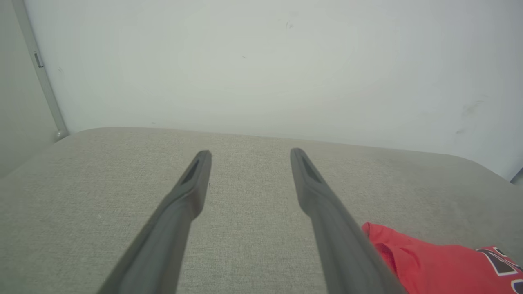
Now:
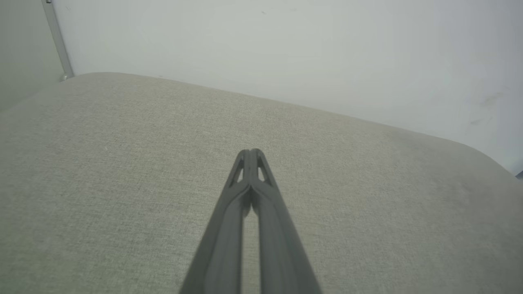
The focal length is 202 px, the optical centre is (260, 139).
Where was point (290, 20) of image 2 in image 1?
[271, 61]
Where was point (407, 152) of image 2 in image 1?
[399, 176]
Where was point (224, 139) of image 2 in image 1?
[216, 190]
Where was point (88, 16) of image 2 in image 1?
[80, 76]
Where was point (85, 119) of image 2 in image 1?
[78, 185]
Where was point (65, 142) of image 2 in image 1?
[59, 213]
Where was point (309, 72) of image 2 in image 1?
[294, 105]
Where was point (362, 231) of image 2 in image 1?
hidden
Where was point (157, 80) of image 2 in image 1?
[149, 132]
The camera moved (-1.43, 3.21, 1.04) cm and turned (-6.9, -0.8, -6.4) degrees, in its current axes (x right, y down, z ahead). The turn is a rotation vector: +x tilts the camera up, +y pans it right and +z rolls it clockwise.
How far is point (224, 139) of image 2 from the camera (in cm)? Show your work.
Same point in image 1: (216, 190)
Lens distortion: small
Corrected for the turn = (216, 190) rotated by (6.9, 0.8, 6.4) degrees = (216, 160)
Shift in y = 160 - 139 = 21 px
Pixels from centre = 160 - 139 = 21 px
Depth = (focal length · move down - pixels from centre · move ahead) / shift = (202 · 3.21 - 21 · 1.04) / 21 = (648.42 - 21.84) / 21 = 626.58 / 21 = 29.8 cm
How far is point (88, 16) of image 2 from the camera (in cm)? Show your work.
Same point in image 1: (80, 76)
Lens distortion: too large to triangulate
Depth ≈ 53.1 cm
